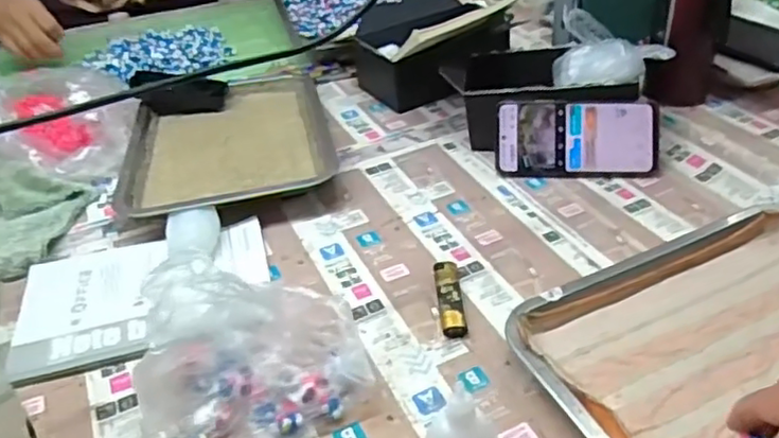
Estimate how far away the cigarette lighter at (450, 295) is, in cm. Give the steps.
Edge pixels: (444, 261), (455, 338)
Physical span parallel to the image plane ≈ 6.4 cm
Apparent span = sqrt((455 - 444)^2 + (338 - 261)^2) = 78 px
Focal length ≈ 670 px
Distance = focal length * physical span / apparent span = 670 * 6.4 / 78 = 55.0 cm
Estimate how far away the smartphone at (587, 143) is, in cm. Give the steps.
Edge pixels: (496, 139), (659, 139)
Physical span parallel to the image plane ≈ 17.1 cm
Apparent span = 659 - 496 = 163 px
Distance = focal length * physical span / apparent span = 670 * 17.1 / 163 = 70.3 cm
